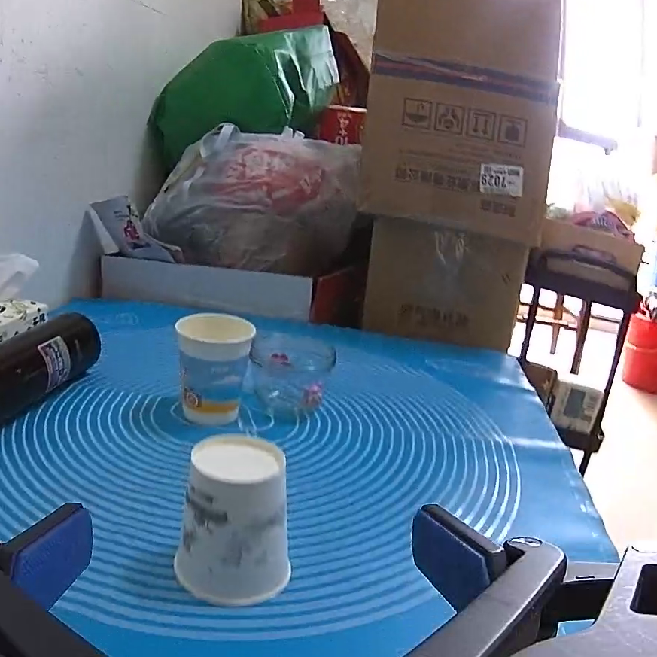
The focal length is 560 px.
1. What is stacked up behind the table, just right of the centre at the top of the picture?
Those are brown cardboard boxes.
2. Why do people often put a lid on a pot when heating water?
A lid keeps heat in, so the water boils sooner.
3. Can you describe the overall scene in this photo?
A gripper reaches over a table with a blue covering patterned with pale rings, where paper cups, a clear glass bowl and a dark cylinder sit. Behind the table are stacked cardboard boxes and stuffed plastic bags against a pale wall. Bright light comes in from the right.
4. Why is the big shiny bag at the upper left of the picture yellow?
It isn't yellow; it's green.
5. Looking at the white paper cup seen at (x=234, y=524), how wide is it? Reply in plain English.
The real width of the white paper cup seen at (x=234, y=524) is roughly 5.7 cm.
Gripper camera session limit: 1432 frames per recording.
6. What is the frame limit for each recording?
The limit is 1432 frames per recording.
